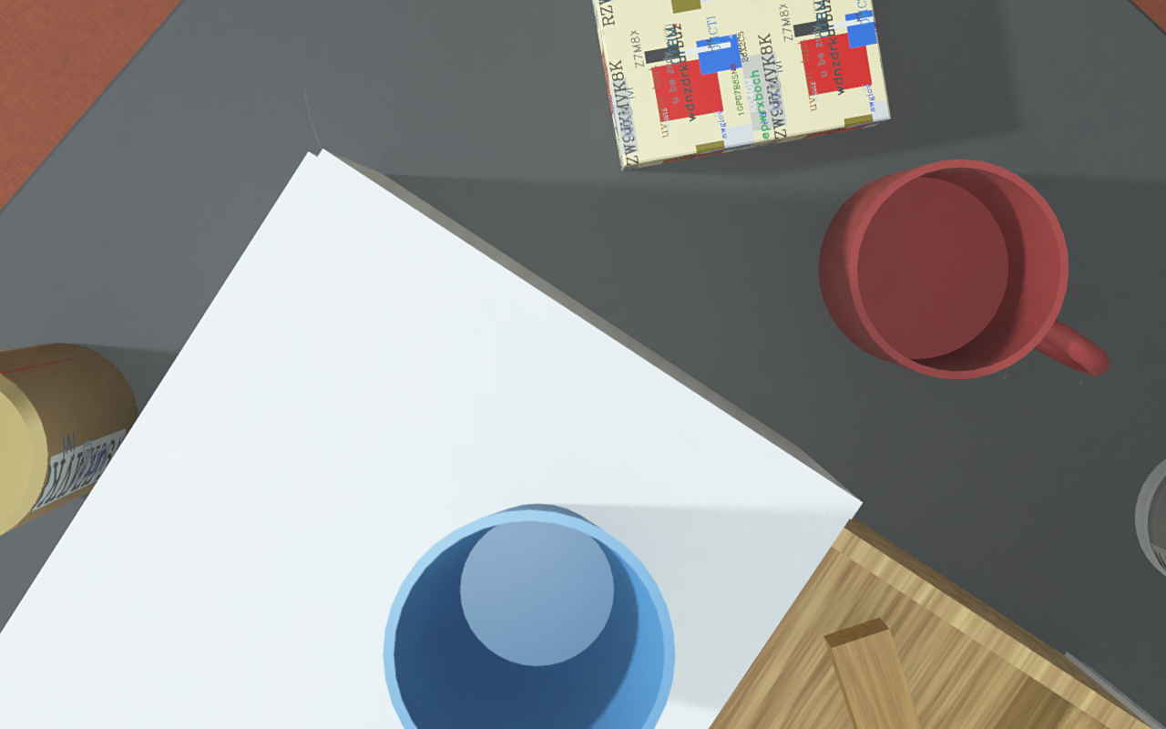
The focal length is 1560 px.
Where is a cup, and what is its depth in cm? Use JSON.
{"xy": [529, 629], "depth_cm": 51.4}
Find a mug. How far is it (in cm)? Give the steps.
Location: (952, 272)
Endpoints: (819, 272), (1068, 267)
Apparent size = √((1068 − 819)² + (272 − 267)²) = 249 px
Real size ≈ 10.1 cm
Distance from the camera = focal length × real size / apparent size = 1560 × 10.1 / 249 = 63.3 cm
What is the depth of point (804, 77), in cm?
62.0
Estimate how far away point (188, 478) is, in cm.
51.4
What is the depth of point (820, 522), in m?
0.516
